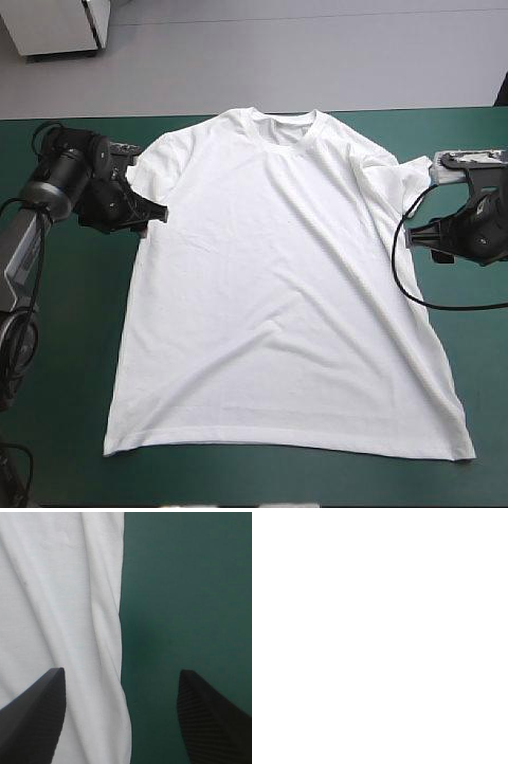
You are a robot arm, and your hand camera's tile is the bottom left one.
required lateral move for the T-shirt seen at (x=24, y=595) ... Left.
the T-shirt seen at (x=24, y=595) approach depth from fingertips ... 0.18 m.
